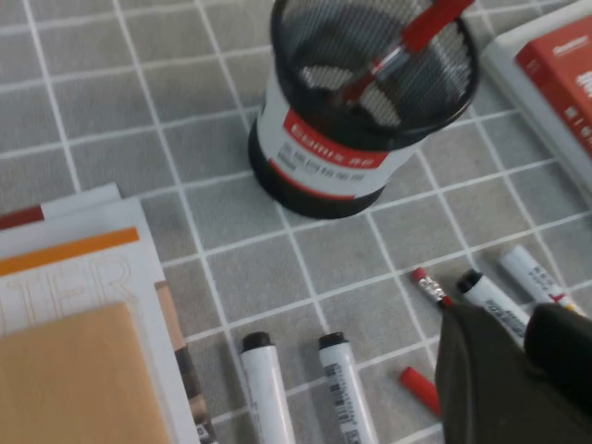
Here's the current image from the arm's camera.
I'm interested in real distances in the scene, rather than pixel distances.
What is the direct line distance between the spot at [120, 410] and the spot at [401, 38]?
0.204 meters
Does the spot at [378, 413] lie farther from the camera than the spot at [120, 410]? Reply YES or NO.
YES
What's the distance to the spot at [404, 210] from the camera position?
0.322 meters
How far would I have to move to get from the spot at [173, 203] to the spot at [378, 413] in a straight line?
0.148 meters
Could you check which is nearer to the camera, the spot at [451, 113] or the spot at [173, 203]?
The spot at [451, 113]
